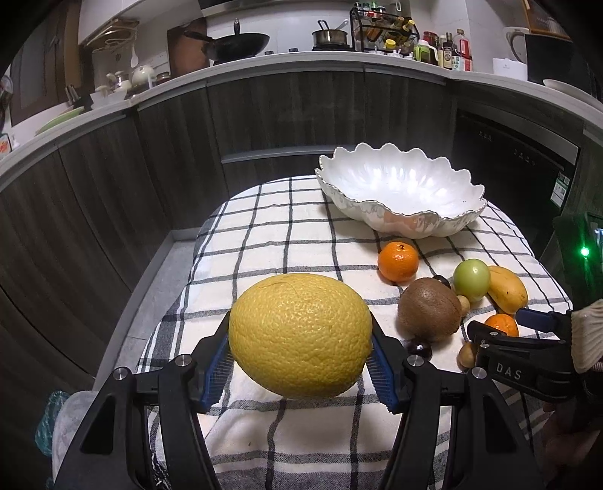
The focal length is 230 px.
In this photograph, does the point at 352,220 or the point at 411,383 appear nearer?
the point at 411,383

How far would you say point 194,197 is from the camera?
991mm

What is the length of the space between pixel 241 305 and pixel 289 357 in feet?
0.096

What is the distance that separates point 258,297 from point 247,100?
89.2cm

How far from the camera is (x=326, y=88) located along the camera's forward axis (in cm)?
68.5

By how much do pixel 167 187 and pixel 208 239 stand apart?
32.98 inches

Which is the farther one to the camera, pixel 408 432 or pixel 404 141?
pixel 404 141

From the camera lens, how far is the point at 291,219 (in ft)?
1.181

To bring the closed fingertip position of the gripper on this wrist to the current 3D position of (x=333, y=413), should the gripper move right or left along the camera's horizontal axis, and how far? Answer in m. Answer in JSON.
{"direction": "right", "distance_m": 0.027}

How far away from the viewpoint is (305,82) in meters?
0.671

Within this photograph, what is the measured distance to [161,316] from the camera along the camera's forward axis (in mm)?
808

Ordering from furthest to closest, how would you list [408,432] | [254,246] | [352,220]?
1. [352,220]
2. [254,246]
3. [408,432]

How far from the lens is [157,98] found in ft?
2.137

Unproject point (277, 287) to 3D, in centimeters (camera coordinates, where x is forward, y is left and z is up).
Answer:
(8.7, 0.8, -1.2)

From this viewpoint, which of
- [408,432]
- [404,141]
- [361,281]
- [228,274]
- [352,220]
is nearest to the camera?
[408,432]

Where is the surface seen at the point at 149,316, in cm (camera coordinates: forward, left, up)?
(80.8, 63.0, -25.1)

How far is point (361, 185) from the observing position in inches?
16.32

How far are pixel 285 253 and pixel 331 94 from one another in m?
0.733

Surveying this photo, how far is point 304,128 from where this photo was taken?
2.622 feet

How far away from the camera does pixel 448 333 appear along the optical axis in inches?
6.41

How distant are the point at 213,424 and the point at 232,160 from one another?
3.065 feet

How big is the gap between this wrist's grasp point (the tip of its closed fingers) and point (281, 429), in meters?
0.098

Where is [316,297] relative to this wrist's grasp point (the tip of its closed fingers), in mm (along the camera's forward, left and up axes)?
(-50, -6, 20)

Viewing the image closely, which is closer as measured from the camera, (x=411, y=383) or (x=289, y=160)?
(x=411, y=383)

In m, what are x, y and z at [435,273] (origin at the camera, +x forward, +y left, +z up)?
(0.254, -0.170, -0.021)

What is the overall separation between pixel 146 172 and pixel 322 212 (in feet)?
3.143

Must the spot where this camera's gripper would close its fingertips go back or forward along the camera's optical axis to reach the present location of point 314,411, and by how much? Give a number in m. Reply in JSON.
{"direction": "forward", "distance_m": 0.021}
